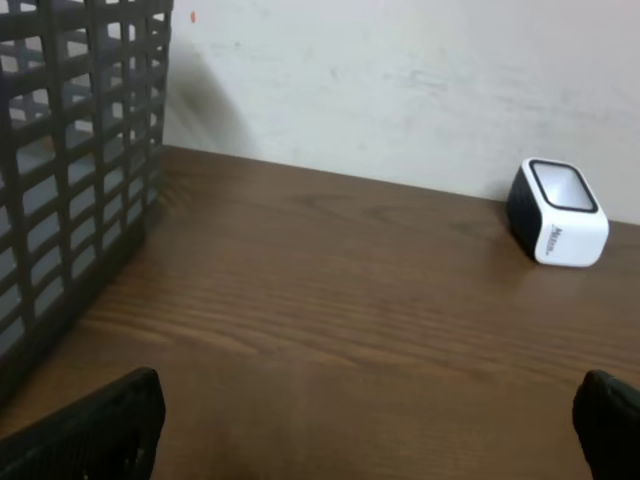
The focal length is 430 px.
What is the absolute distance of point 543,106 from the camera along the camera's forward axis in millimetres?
544

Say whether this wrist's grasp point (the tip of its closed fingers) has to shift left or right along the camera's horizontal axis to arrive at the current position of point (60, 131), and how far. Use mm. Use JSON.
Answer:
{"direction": "left", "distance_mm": 146}

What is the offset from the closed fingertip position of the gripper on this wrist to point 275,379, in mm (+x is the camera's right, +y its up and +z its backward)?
(-40, -63, -212)

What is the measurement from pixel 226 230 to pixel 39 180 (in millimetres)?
232

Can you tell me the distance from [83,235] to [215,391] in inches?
5.25

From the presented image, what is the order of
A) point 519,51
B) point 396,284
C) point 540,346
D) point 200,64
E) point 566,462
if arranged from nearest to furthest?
point 566,462, point 540,346, point 396,284, point 519,51, point 200,64

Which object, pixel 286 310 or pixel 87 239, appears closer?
pixel 87 239

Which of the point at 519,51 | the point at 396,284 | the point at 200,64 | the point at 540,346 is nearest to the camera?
the point at 540,346

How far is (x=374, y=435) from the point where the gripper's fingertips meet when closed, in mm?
205

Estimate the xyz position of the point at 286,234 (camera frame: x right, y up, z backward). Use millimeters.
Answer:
(-35, 6, -469)

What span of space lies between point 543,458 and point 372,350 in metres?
0.139

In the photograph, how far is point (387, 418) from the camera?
0.288 m

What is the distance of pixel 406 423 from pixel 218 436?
0.120m

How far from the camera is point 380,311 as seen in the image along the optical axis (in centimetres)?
37.9

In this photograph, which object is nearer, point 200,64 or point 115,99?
point 115,99

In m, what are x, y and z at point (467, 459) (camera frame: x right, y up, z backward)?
(0.094, -0.141, -0.267)

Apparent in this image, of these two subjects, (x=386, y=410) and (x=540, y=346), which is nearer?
(x=386, y=410)

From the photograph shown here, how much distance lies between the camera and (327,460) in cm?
26.0

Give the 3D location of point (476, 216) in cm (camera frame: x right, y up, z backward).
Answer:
(21.0, 3.1, -56.2)

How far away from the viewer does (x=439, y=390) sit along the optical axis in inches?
12.27

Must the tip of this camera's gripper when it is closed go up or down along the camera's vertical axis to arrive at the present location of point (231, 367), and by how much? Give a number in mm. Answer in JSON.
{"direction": "down", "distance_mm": 56}

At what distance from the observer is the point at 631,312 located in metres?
0.421

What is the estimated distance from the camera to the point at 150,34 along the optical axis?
13.09 inches

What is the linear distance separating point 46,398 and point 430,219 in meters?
0.420

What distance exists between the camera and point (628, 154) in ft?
1.848

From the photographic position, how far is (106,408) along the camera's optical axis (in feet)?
0.272
